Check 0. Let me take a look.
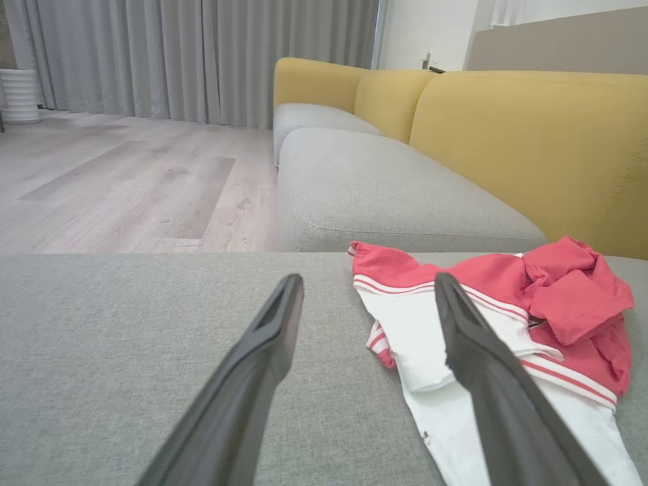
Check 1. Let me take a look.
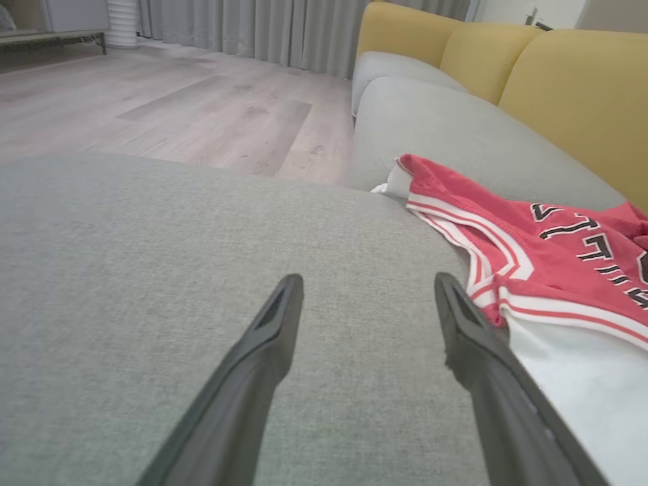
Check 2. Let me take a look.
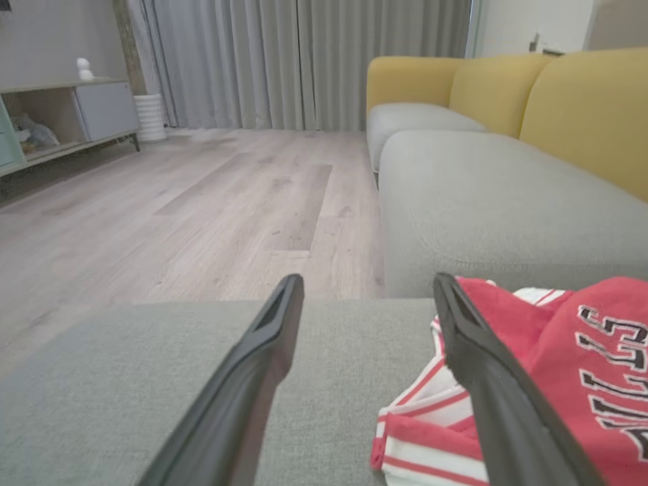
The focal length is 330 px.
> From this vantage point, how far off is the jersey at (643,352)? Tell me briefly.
Close to 21.8 centimeters.
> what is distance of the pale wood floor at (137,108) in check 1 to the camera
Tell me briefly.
Maybe 158.7 centimeters.
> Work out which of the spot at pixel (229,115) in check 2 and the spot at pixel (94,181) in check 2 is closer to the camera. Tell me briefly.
The spot at pixel (94,181) in check 2 is closer.
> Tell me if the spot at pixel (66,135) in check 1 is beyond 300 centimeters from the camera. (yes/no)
No.
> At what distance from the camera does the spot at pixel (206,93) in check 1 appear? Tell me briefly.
Maybe 197.5 centimeters.
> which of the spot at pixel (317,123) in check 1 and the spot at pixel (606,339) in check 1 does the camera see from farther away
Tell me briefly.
The spot at pixel (317,123) in check 1 is further away.
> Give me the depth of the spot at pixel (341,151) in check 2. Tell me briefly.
Close to 255.4 centimeters.
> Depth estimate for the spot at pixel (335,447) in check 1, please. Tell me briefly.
Looks like 13.1 centimeters.
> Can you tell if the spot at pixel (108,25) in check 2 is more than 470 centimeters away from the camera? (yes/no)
No.
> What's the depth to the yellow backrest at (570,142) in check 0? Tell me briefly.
Estimated at 68.0 centimeters.
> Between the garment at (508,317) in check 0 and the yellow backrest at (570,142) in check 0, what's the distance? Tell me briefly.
Roughly 64.9 centimeters.
